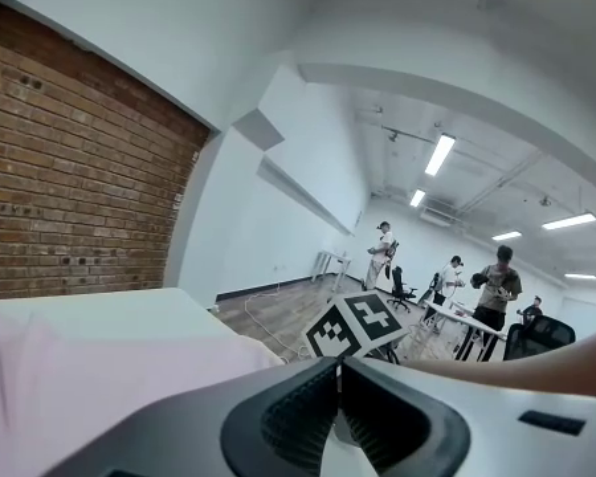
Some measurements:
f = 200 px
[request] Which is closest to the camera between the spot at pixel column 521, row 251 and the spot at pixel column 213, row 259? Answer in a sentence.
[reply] Looking at the spot at pixel column 521, row 251 and the spot at pixel column 213, row 259, the camera sits closer to the spot at pixel column 213, row 259.
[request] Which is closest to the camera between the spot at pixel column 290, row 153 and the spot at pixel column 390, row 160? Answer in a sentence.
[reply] Looking at the spot at pixel column 290, row 153 and the spot at pixel column 390, row 160, the camera sits closer to the spot at pixel column 290, row 153.
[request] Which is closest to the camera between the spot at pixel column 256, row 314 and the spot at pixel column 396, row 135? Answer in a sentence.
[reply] Looking at the spot at pixel column 256, row 314 and the spot at pixel column 396, row 135, the camera sits closer to the spot at pixel column 256, row 314.
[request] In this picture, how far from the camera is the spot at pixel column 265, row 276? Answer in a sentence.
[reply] The distance from the camera to the spot at pixel column 265, row 276 comes out to 8.8 ft.
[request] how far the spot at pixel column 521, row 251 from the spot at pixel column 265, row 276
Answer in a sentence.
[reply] The real-world distance between the spot at pixel column 521, row 251 and the spot at pixel column 265, row 276 is approximately 21.2 ft.
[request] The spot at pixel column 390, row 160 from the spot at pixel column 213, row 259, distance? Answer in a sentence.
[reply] Going straight from the spot at pixel column 390, row 160 to the spot at pixel column 213, row 259 covers 13.3 ft.
